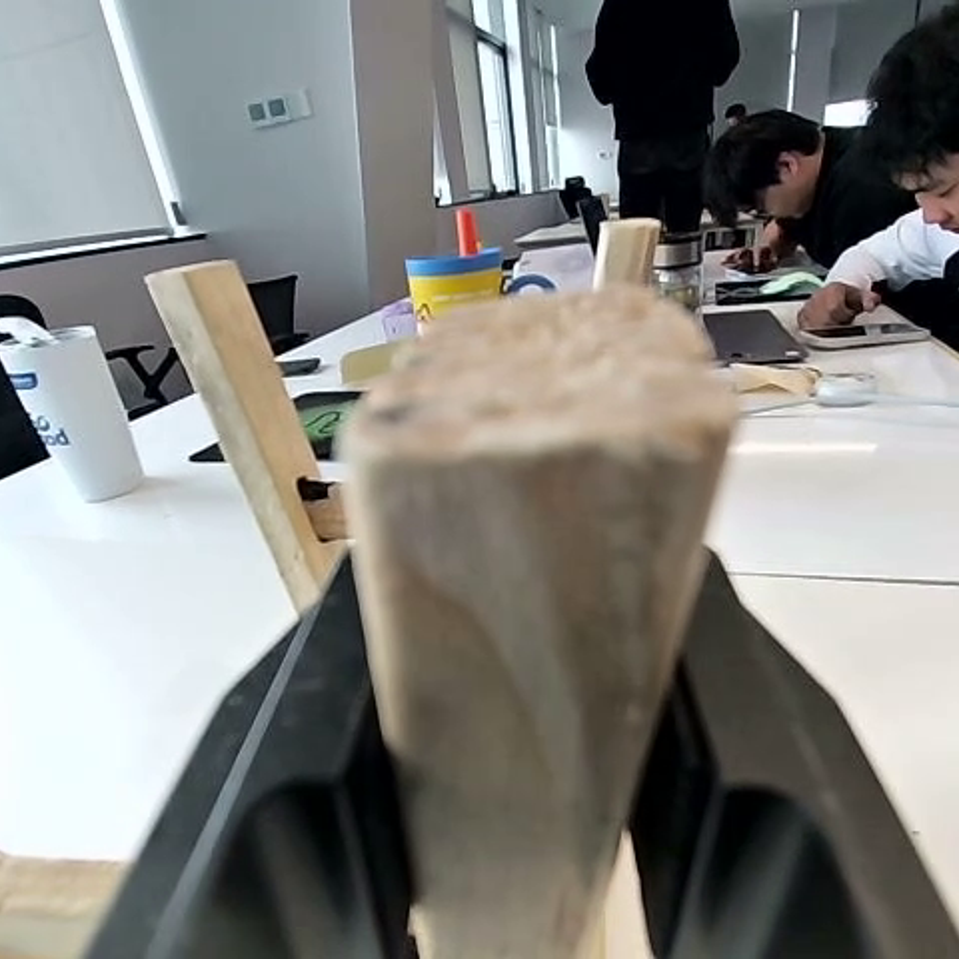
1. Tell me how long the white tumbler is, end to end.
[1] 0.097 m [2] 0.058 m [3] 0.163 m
3
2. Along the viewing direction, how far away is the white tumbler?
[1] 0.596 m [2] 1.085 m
1
